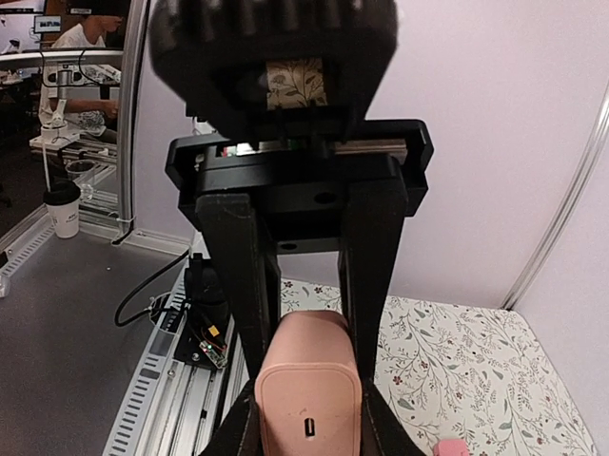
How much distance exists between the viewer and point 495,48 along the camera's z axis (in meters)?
0.49

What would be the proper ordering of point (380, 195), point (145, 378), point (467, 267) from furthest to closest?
point (467, 267) → point (145, 378) → point (380, 195)

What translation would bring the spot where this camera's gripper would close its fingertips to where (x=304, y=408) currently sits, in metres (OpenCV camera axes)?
(-0.001, -0.005, -0.018)

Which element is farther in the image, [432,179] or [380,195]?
[432,179]

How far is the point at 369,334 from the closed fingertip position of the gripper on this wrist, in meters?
0.03

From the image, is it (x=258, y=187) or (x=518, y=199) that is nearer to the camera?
(x=258, y=187)

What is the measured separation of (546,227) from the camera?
69.1 cm

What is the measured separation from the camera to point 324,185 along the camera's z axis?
105 millimetres

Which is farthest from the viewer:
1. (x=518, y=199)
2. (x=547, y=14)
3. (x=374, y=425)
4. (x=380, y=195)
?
(x=518, y=199)

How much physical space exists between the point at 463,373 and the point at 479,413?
0.10 meters

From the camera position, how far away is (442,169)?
2.020ft

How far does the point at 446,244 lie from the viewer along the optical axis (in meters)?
0.71

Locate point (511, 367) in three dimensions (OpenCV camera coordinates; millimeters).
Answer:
(450, 309, 568)

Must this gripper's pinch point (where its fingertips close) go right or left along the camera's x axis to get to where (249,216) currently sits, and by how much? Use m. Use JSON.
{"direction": "left", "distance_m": 0.019}

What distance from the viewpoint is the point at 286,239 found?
145 mm

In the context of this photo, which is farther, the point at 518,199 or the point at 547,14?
the point at 518,199

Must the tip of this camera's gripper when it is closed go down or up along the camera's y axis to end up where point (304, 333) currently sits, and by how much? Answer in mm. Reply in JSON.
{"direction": "up", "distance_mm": 20}

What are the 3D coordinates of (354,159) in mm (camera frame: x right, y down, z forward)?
(16, -22, 105)

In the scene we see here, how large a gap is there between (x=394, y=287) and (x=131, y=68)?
29.39 inches

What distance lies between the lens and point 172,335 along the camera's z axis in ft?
1.56

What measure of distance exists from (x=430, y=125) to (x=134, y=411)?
68.2 centimetres

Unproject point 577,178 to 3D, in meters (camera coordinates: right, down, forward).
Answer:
(0.677, -0.120, 0.609)

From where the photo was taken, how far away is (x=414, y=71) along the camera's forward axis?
52.3 cm

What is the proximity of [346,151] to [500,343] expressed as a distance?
2.439 ft

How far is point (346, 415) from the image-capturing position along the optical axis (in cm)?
7.6

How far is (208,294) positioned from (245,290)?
1.214 ft

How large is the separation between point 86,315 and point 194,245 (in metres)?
0.25
